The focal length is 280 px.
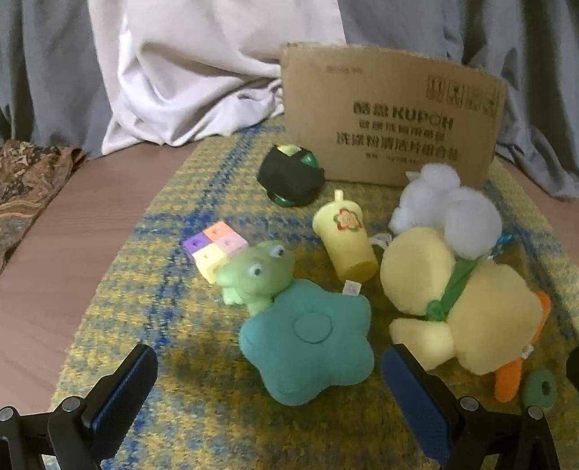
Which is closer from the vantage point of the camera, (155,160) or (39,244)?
(39,244)

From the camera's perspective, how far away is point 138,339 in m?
0.169

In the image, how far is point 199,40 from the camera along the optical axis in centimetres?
34.5

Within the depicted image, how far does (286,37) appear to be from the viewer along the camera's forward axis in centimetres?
39.6

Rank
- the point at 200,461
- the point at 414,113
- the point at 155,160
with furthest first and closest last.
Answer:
the point at 155,160, the point at 414,113, the point at 200,461

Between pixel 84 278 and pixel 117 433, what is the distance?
23.0cm

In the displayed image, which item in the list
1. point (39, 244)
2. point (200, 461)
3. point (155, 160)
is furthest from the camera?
point (155, 160)

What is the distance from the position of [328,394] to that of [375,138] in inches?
9.28

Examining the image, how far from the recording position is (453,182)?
0.624 feet

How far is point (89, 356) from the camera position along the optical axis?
155 millimetres

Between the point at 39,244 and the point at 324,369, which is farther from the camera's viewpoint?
the point at 39,244

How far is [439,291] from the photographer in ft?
0.470

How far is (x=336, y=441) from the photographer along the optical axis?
117mm

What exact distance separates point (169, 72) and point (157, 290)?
390mm

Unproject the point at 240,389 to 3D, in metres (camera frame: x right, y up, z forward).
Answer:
(-0.028, -0.091, 0.143)

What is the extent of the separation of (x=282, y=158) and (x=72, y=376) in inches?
10.10

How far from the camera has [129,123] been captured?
1.467ft

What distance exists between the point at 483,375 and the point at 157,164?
48.7 cm

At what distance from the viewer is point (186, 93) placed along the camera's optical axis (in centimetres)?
42.1

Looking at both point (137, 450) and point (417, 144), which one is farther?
point (417, 144)

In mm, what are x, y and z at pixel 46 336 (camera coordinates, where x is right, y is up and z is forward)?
(-227, -88, 170)

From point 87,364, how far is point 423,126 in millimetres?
365

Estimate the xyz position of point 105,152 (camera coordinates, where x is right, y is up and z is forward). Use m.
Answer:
(-0.403, 0.198, 0.499)
